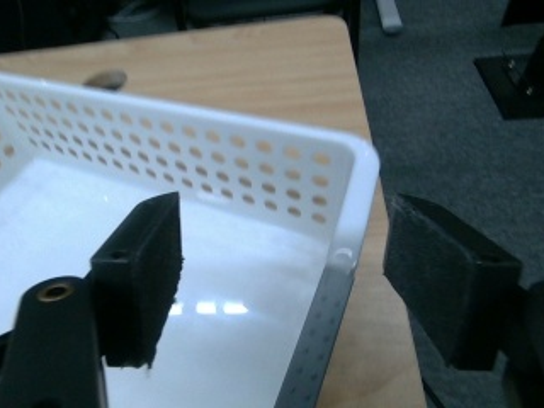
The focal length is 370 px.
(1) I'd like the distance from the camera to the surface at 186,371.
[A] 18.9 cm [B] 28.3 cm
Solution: [A]
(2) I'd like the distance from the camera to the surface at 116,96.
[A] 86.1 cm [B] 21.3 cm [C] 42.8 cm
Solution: [B]
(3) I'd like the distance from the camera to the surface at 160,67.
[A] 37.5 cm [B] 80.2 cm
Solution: [A]
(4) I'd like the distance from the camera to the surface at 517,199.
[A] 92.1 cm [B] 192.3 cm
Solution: [A]
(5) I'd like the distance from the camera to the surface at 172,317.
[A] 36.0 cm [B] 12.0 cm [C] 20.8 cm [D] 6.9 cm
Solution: [C]
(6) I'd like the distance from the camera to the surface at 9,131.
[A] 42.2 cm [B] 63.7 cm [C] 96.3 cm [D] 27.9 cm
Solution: [D]
